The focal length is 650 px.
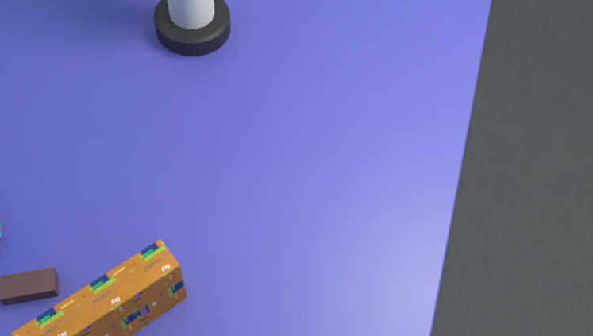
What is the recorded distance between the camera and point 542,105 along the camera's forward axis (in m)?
1.824

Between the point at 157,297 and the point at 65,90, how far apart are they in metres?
0.348

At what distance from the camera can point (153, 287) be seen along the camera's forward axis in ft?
2.138

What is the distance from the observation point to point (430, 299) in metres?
0.750

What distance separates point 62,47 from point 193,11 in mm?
197

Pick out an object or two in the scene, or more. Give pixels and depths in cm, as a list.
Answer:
- block (28, 286): 71.1 cm

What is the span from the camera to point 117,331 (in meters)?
0.674

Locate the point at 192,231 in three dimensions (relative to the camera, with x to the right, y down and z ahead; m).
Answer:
(-0.123, 0.075, 0.777)

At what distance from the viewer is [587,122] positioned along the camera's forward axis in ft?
5.910

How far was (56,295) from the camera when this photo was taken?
725mm

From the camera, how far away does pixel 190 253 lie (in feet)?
2.501

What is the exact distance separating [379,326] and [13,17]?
2.171ft

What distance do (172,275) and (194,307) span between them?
84 mm

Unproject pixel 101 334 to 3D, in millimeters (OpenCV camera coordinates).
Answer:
(-193, 164, 651)

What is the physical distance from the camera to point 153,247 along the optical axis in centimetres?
66.3
